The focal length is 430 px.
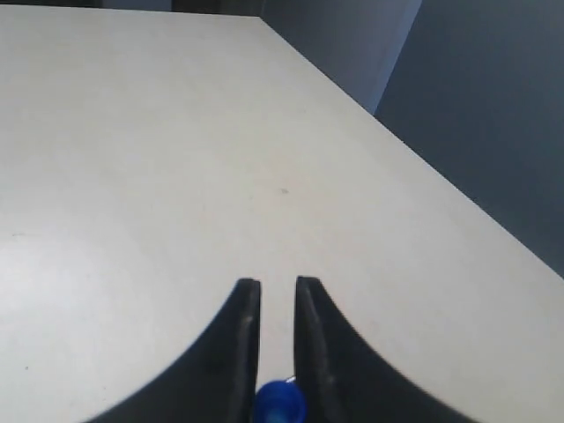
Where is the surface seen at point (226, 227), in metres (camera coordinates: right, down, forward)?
(-0.043, 0.028, 0.343)

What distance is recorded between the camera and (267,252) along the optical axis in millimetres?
334

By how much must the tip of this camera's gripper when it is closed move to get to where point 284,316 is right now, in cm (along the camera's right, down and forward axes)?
(0.3, 5.1, 17.2)

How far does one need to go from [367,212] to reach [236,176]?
4.94 inches

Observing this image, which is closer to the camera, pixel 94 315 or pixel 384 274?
pixel 94 315

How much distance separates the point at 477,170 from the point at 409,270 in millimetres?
515

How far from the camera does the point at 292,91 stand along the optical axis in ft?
1.832

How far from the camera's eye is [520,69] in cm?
69.5

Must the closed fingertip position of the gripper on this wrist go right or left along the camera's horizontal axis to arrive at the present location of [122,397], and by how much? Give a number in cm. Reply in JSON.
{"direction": "left", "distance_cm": 8.3}

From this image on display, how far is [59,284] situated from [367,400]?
258mm

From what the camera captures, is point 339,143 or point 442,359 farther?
point 339,143

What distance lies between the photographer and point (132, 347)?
252 millimetres

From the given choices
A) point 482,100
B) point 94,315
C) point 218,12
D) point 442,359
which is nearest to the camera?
point 94,315

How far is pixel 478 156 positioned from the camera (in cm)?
78.6

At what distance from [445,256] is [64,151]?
33.7 centimetres

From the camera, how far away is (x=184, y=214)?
344 mm

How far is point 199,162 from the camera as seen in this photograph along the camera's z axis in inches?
15.74

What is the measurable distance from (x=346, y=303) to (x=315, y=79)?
1.222 feet

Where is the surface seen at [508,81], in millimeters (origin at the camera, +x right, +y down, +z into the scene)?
(372, -181, 715)

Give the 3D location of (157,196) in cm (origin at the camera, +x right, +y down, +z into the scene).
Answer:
(-10.0, 0.3, 35.3)

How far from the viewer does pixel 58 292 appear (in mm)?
268

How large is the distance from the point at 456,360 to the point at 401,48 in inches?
29.52

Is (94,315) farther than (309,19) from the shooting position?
No

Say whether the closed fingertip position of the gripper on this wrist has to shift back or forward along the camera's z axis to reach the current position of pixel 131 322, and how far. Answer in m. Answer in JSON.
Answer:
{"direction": "forward", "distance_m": 0.143}

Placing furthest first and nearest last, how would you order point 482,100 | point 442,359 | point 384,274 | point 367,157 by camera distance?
1. point 482,100
2. point 367,157
3. point 384,274
4. point 442,359

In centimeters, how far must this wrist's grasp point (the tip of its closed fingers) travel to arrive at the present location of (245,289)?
1.7

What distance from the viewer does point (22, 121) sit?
38.5cm
